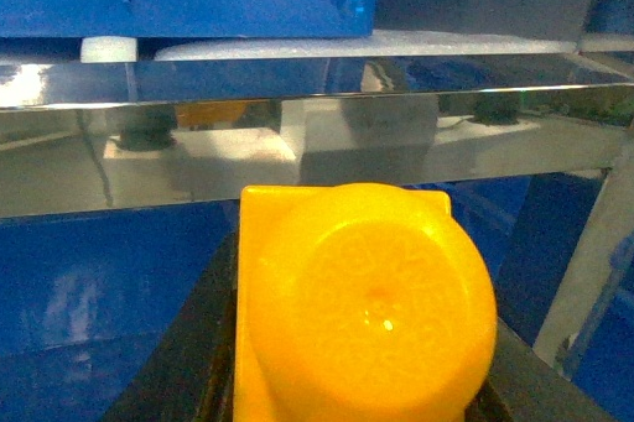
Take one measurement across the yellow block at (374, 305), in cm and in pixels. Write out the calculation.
True size ≈ 3.5 cm
Opposite edges: (237, 305), (495, 305)
Size in the image = 495 - 237 = 258 px
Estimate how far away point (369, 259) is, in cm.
6.1
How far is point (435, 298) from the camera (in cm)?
6.1
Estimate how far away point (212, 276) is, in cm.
7.7
